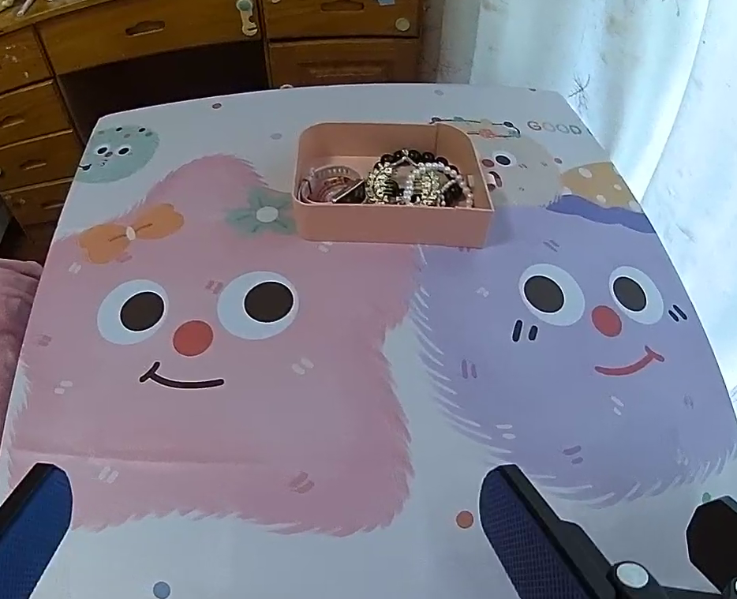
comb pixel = No comb visible.
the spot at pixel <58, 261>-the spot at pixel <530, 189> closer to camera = The spot at pixel <58, 261>.
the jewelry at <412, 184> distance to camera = 45.5 cm.
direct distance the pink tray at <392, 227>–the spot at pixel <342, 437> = 19.1 cm.
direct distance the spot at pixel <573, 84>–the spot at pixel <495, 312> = 42.3 cm.
